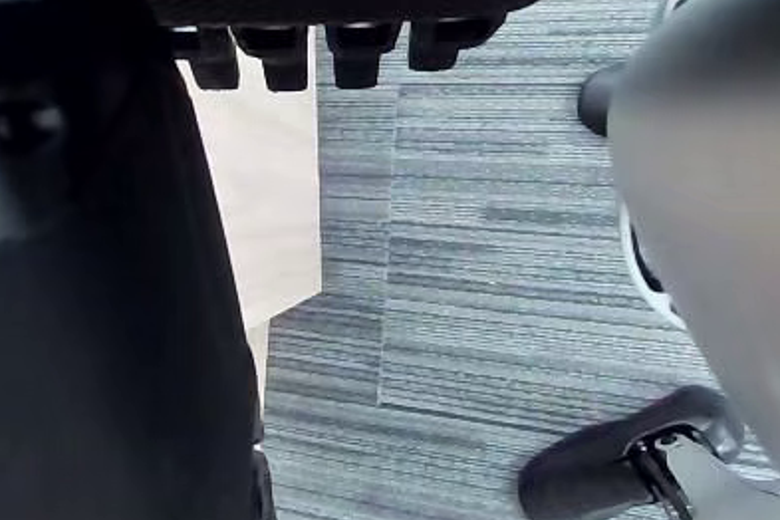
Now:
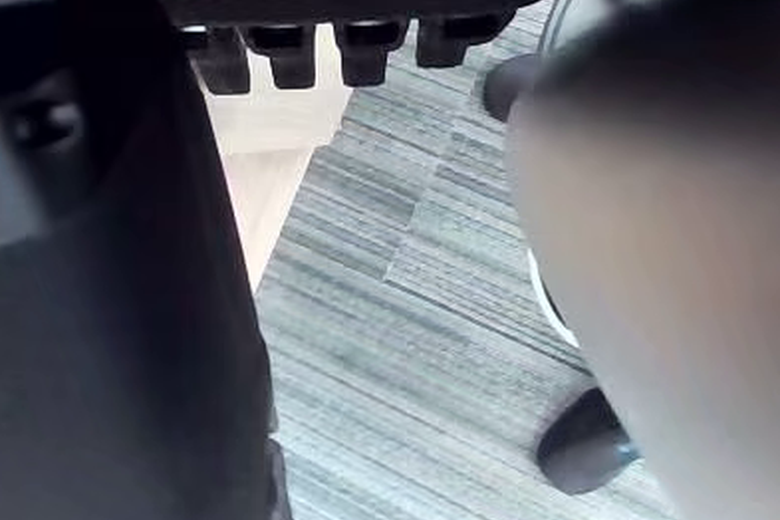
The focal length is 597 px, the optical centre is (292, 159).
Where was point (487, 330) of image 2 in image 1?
[499, 427]
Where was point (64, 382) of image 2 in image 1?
moved
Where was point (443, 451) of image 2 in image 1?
out of view
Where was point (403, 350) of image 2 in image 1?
[424, 474]
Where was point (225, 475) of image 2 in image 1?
on the gripper
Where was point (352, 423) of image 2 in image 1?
out of view
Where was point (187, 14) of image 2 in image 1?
on the gripper
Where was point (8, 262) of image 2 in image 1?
on the gripper
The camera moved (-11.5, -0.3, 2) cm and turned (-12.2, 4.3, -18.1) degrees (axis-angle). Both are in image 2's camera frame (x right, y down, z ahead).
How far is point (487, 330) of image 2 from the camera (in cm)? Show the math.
In image 1: (499, 427)
Lens distortion: small
With the camera's turn undone = (499, 427) rotated by (12.2, -4.3, 18.1) degrees = (372, 323)
Parallax in x = 372 − 487 = -115 px
Pixels from centre = 372 − 292 = 80 px
Depth = (focal length × move right − pixels from centre × move ahead) ÷ parallax = (597 × (-11.5) − 80 × 2) ÷ (-115) = (-6865.5 − 160) ÷ (-115) = -7025.5 ÷ (-115) = 61.1 cm
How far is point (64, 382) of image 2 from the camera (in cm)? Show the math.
In image 1: it moved, so can't triangulate
Depth by eye ≈ 5.2 cm
